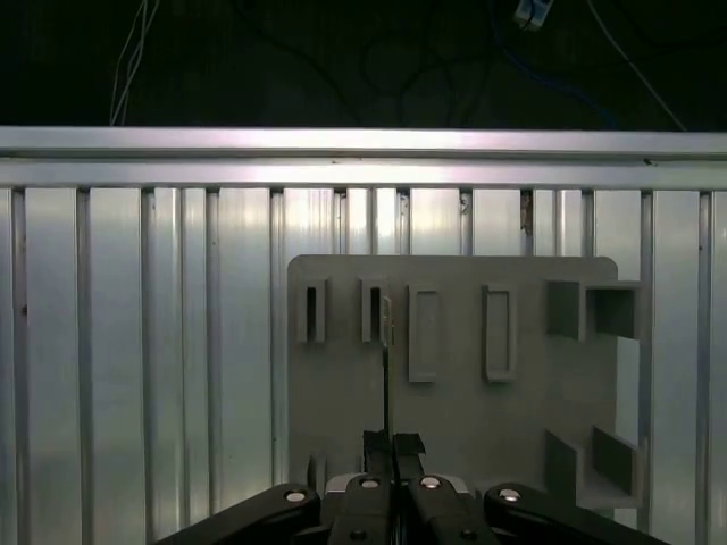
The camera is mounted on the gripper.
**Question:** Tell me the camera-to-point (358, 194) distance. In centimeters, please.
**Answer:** 28.4

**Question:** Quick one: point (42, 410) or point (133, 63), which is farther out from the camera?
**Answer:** point (133, 63)

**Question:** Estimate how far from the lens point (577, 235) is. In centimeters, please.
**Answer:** 28.8

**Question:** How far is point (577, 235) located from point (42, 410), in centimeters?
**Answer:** 35.6

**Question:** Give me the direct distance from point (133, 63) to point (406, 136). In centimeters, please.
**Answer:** 108.6

